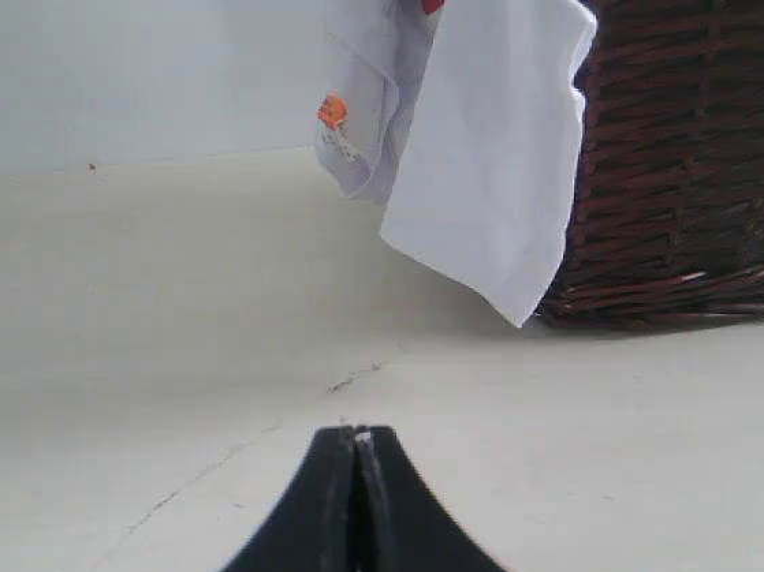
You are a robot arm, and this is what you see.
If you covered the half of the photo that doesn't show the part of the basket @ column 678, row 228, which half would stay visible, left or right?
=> right
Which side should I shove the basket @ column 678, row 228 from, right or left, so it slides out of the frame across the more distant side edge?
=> right
